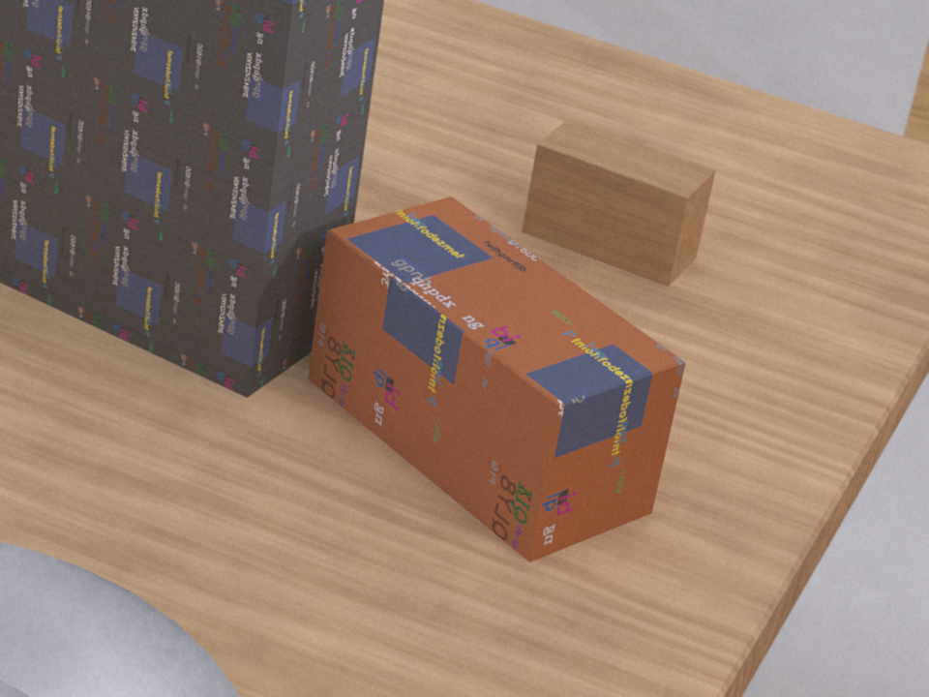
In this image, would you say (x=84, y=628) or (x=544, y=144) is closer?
(x=84, y=628)

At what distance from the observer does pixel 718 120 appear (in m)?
1.217

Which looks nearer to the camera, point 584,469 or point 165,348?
point 584,469

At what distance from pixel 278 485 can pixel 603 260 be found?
236 mm

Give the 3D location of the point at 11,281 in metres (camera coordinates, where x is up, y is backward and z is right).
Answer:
(0.027, -0.988, -0.183)

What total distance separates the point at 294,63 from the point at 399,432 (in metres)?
0.146

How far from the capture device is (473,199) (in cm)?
111.0

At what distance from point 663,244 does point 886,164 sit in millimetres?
192

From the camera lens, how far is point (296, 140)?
0.901 m

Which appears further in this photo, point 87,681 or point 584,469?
point 584,469

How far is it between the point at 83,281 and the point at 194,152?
88 mm

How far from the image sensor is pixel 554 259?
1.074 m

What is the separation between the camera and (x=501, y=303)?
89.9 cm

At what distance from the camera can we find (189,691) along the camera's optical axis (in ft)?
2.546

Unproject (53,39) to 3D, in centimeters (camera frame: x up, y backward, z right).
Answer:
(11.7, -92.4, -15.5)

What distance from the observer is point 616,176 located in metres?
1.056

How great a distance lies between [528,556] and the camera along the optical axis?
88.2cm
